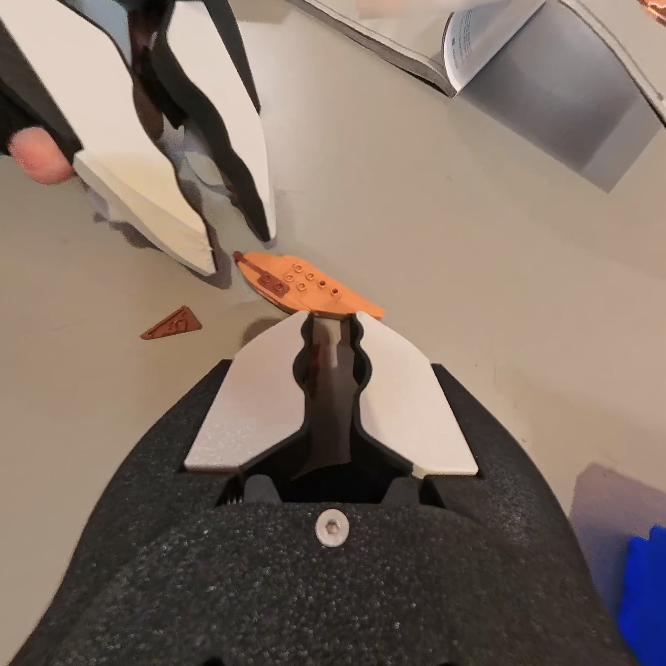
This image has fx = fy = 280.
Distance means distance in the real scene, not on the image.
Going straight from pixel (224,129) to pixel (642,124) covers 26 centimeters.
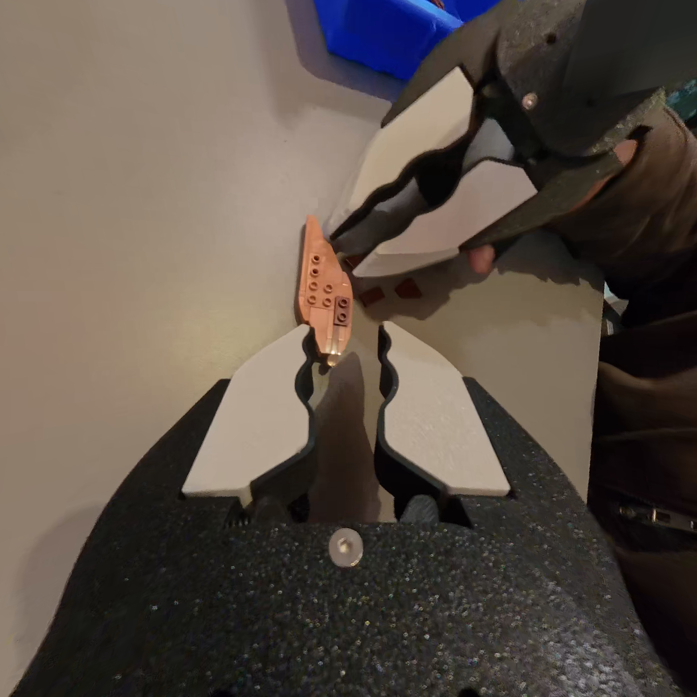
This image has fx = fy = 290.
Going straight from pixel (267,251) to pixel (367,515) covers 15 centimeters.
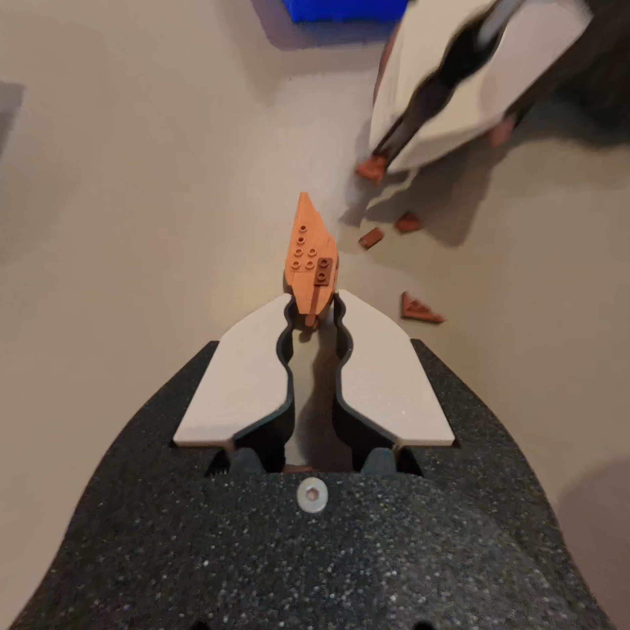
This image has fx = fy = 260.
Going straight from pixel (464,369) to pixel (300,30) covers 28 centimeters.
